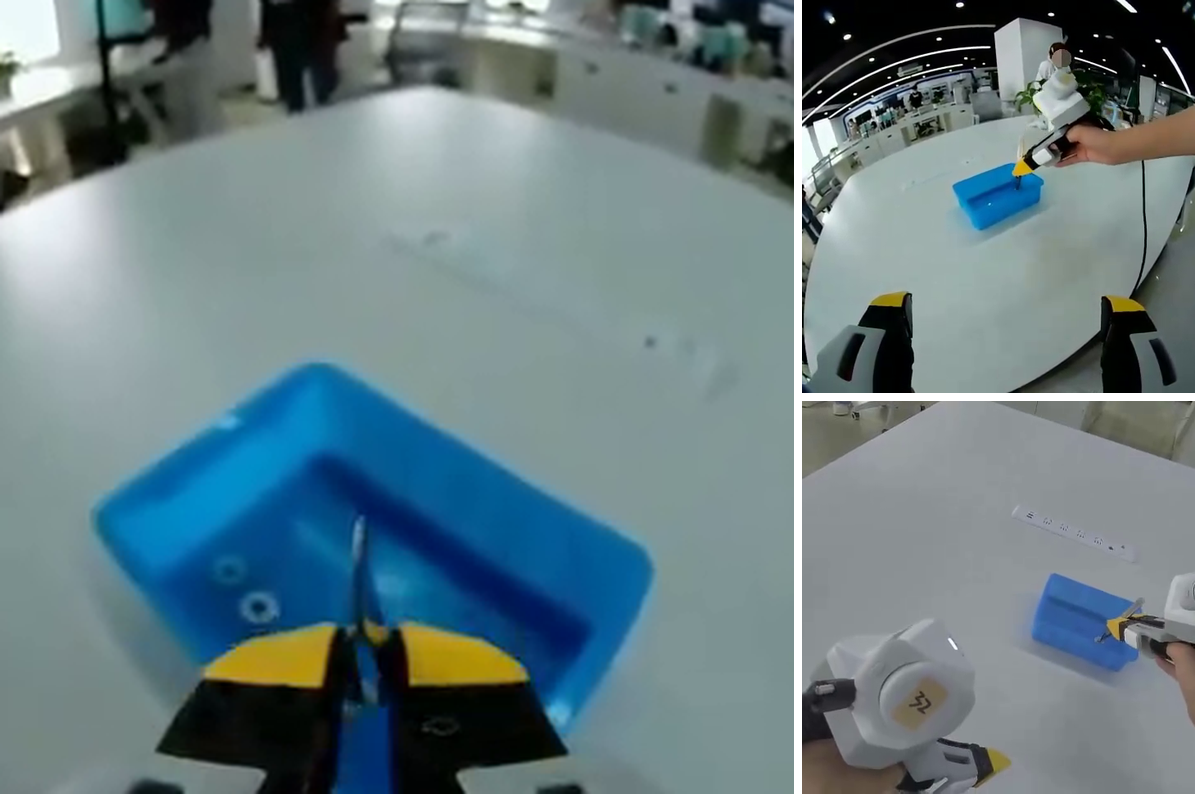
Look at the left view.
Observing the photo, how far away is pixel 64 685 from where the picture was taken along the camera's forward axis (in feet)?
0.557

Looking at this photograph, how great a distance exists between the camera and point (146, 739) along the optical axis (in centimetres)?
16.1

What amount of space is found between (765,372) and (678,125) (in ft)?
6.691

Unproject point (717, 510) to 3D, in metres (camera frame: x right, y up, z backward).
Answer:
(0.170, -0.063, -0.248)

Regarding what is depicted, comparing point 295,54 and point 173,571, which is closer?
point 173,571

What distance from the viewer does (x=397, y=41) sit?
2.088m

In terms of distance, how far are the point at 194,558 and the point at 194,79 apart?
2.277 meters

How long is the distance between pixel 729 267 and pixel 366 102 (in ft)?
2.181

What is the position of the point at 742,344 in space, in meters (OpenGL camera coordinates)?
(0.267, 0.036, -0.354)

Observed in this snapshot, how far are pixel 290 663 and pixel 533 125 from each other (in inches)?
33.52

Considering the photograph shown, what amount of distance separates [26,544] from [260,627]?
131 mm

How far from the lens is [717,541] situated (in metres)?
0.234

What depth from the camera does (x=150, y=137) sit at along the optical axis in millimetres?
1888

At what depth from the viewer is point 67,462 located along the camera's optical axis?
25.7cm

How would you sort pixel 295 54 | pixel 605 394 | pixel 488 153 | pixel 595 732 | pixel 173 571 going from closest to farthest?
pixel 595 732
pixel 173 571
pixel 605 394
pixel 488 153
pixel 295 54

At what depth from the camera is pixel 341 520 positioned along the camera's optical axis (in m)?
0.240

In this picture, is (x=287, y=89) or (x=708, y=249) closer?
(x=708, y=249)

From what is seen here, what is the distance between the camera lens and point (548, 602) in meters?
0.207

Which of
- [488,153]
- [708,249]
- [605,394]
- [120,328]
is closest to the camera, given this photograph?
[605,394]

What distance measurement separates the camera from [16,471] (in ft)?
0.815

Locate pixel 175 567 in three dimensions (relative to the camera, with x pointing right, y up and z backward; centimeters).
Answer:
(-9.5, -7.6, -21.5)

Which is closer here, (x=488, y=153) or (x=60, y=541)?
(x=60, y=541)
